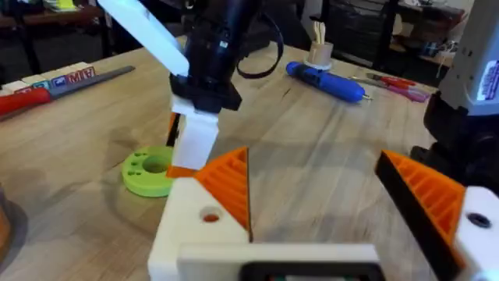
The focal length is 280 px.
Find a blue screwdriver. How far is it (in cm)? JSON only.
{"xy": [338, 86], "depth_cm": 65.5}
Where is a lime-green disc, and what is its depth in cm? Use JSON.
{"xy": [146, 164], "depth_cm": 39.0}
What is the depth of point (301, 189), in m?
0.411
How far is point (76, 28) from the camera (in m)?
3.225
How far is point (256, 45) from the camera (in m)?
0.864
